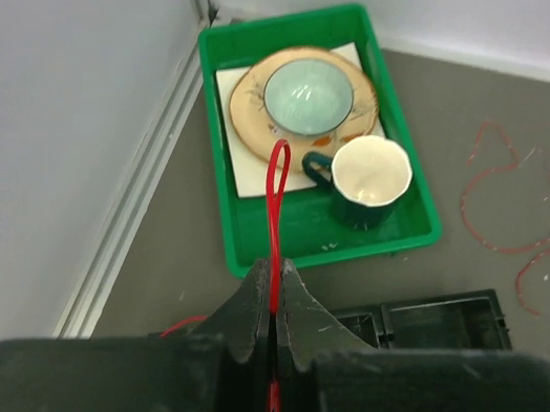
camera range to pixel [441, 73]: 0.63 metres
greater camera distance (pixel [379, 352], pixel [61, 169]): pixel [61, 169]
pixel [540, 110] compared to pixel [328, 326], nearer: pixel [328, 326]
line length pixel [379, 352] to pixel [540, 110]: 0.69 metres
